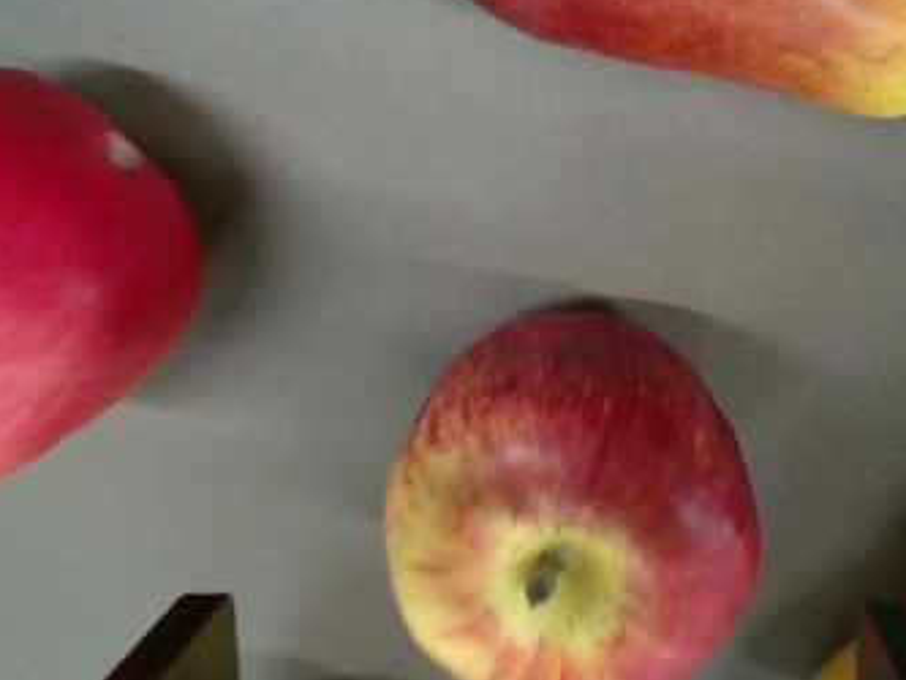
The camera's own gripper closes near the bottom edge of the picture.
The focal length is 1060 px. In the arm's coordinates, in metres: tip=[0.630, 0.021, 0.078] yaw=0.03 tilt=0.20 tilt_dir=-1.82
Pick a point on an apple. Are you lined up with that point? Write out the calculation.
Apple: at (569, 501)
Going straight down, the gripper lands at: (562, 564)
Error right in the image ≈ 0.002 m
Error up in the image ≈ 0.014 m
Image right, in the arm's axes = (cos(yaw), sin(yaw)) = (cos(0.03), sin(0.03)) = (1.000, 0.030)
Image up, in the arm's axes = (-sin(yaw), cos(yaw)) = (-0.030, 1.000)
Move = error right * image right + error up * image up = 0.002 * (1.000, 0.030) + 0.014 * (-0.030, 1.000) = (0.002, 0.014) m
Goal = tip + move = (0.630, 0.021) + (0.002, 0.014) = (0.632, 0.035) m
Length of the move = sqrt(0.002^2 + 0.014^2) = 0.014 m
Lined up (within 0.02 m)? 0.014 < 0.02, so yes
